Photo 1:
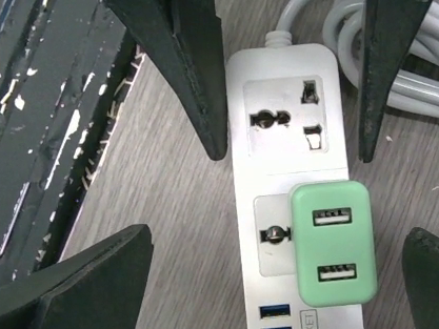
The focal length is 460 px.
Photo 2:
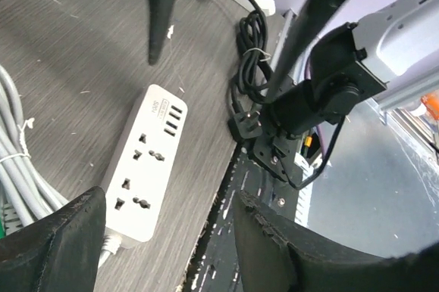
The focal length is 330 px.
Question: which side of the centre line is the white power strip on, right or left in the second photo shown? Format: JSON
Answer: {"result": "left"}

